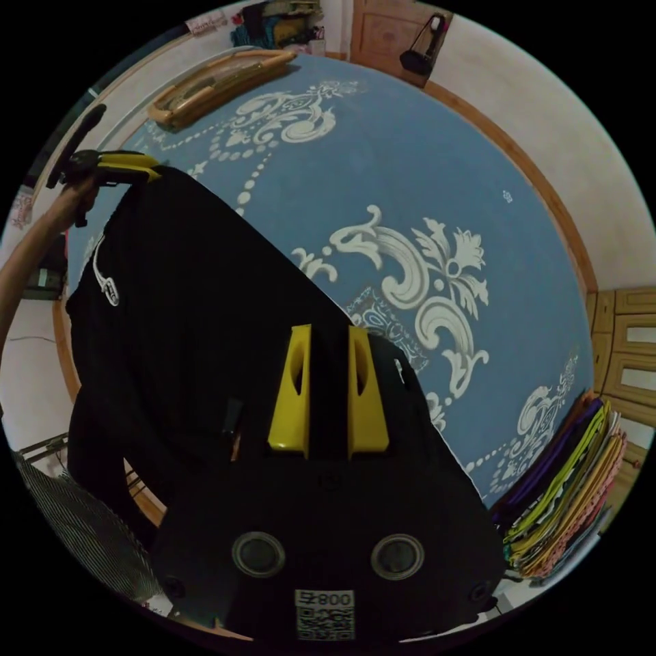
Q1. What depth does the camera see the point at (354, 185) at (centimetres)? Round it.
A1. Approx. 21 cm

Q2. How far is the point at (426, 376) from where the picture was taken (centimetres)? Round it.
A2. Approx. 22 cm

Q3. How far would I have to move to get from the point at (226, 193) to the point at (464, 184) in a straight line (centimetres)? Round it.
A3. Approx. 36 cm

